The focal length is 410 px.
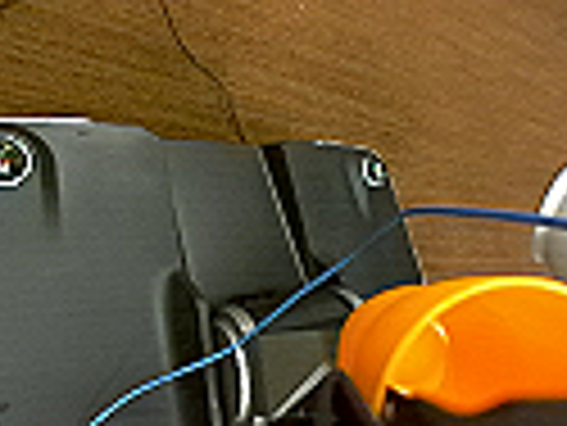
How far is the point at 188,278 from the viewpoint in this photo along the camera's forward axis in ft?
1.450

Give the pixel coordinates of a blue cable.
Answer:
(269, 319)

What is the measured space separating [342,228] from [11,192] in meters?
0.436

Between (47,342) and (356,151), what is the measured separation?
0.537m

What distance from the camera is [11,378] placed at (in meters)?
0.362

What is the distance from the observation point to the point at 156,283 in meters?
0.442

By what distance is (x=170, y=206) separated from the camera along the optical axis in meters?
0.484

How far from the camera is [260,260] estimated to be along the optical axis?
57.4cm

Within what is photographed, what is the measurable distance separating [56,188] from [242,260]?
24.0 cm

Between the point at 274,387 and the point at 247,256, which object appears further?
the point at 247,256

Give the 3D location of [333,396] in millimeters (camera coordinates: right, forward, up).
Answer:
(19, 154, -69)

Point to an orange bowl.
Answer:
[492, 346]

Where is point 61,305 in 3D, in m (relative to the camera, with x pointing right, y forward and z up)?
(-0.216, 0.398, -0.091)

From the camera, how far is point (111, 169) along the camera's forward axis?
46.6 centimetres

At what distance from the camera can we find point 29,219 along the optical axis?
1.338ft

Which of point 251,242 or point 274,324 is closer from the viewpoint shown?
point 274,324

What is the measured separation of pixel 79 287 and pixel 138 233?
0.265 ft

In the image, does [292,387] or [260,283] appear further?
[260,283]

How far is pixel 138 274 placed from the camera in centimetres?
43.7
